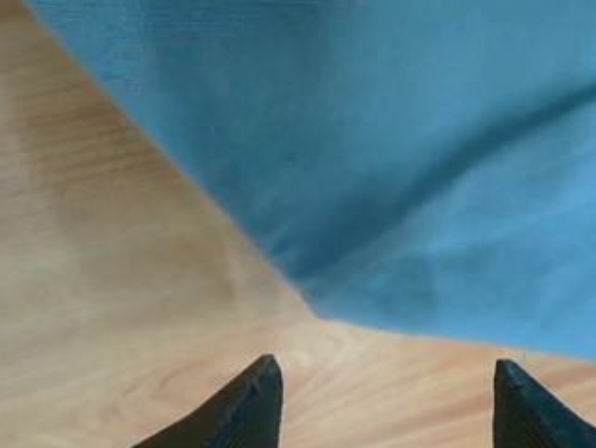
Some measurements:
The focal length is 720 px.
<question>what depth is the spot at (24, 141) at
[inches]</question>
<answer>Approx. 4.9 inches.</answer>
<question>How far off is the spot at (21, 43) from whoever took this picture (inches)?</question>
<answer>Approx. 4.5 inches.</answer>
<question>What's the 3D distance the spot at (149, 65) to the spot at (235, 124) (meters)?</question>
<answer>Approx. 0.019 meters.</answer>
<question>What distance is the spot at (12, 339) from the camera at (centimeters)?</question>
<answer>Approx. 14.6 centimeters.</answer>
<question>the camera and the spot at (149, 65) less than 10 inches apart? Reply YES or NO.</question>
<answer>YES.</answer>
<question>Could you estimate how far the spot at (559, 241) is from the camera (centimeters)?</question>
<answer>Approx. 17.2 centimeters.</answer>
